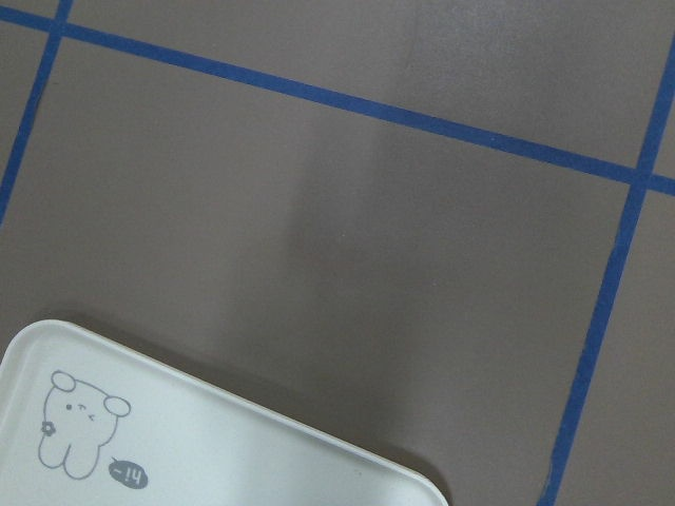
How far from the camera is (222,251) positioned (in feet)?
1.063

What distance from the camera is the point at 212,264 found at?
1.064 ft

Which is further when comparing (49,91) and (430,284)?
(49,91)

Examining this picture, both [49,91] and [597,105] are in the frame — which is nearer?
[597,105]

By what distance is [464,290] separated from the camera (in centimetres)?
30.7

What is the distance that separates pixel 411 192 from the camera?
1.025 ft

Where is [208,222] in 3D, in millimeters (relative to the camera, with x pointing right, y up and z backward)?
(-87, 19, -326)

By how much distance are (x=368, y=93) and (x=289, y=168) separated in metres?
0.071

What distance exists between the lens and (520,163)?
1.004 feet

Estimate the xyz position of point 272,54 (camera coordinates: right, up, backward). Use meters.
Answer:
(-0.044, 0.132, -0.325)

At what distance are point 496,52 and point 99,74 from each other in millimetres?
268

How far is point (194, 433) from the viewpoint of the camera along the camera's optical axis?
31.8cm

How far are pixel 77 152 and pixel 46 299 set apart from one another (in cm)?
10.4

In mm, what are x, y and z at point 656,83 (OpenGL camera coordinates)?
(197, 104, -299)

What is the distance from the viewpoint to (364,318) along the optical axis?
31.3 cm

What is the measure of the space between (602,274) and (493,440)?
0.123 m

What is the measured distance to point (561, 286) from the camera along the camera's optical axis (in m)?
0.301

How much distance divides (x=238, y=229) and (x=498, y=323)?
177 mm

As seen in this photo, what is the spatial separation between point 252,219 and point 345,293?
0.258ft

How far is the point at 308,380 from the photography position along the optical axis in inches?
12.41
